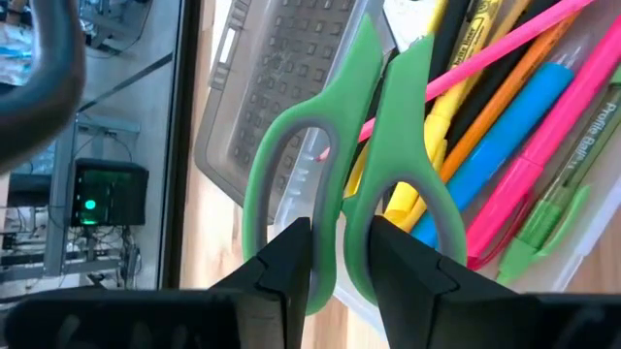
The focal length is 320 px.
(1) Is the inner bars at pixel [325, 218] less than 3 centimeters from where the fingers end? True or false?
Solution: True.
